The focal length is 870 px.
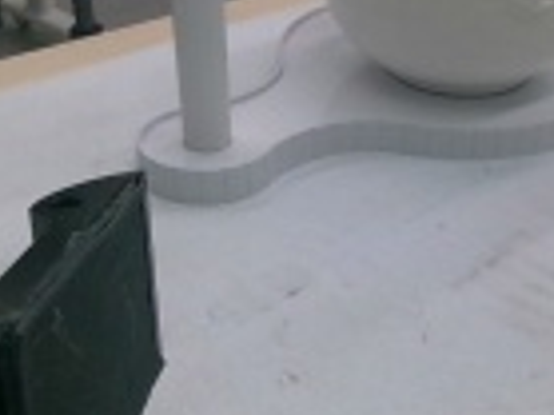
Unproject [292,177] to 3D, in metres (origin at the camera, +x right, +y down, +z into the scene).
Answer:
(0.007, -0.012, 0.363)

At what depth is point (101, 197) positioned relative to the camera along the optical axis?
0.10m

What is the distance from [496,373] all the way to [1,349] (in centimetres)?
21.7

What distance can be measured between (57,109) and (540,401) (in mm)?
265

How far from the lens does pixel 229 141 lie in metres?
0.36

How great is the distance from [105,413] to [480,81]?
12.41 inches

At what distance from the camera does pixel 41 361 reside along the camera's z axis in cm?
7.7

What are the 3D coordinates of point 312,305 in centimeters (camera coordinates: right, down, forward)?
(1.3, 3.3, 29.4)

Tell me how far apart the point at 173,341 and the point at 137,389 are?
0.18 metres

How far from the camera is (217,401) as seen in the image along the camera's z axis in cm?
25.9

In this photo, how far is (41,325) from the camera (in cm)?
7.7

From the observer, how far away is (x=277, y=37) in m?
0.46

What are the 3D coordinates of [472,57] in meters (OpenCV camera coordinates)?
(0.084, -0.064, 0.364)

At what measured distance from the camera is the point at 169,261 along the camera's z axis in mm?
317

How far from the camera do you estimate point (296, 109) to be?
1.271 ft

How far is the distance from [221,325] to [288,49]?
0.20m

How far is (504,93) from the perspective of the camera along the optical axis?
39.7 centimetres

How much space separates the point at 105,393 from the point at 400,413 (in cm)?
17.6
